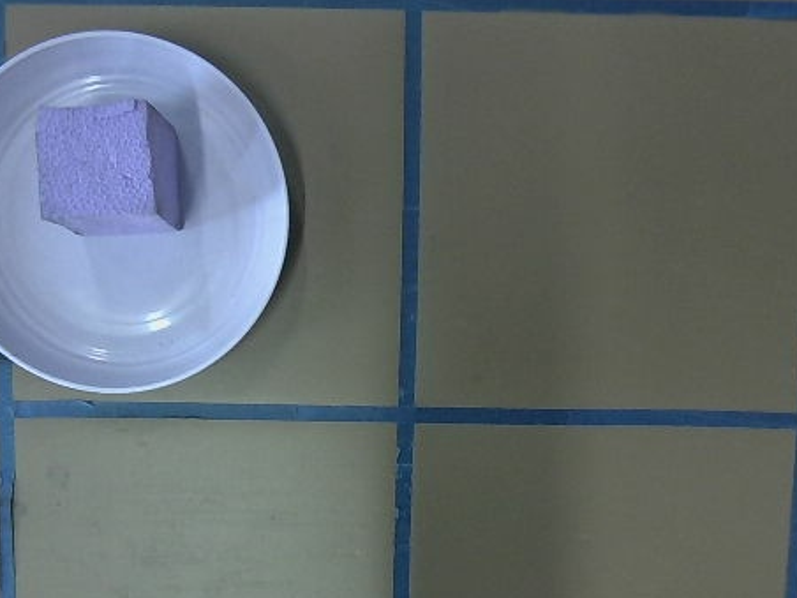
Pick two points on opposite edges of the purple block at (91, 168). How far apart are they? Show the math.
Physical span ≈ 7.6 cm
Edges: (40, 172), (179, 163)
Span in the image = √((179 − 40)² + (172 − 163)²) = 139 px
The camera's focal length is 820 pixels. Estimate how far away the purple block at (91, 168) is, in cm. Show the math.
Distance from the camera = focal length × physical span ÷ span in the image = 820 × 7.6 ÷ 139 = 44.8 cm
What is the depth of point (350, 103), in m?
0.47
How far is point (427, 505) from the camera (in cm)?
49.5
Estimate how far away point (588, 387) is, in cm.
48.9
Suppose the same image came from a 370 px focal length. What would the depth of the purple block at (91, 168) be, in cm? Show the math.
Distance from the camera = focal length × physical span ÷ span in the image = 370 × 7.6 ÷ 139 = 20.2 cm
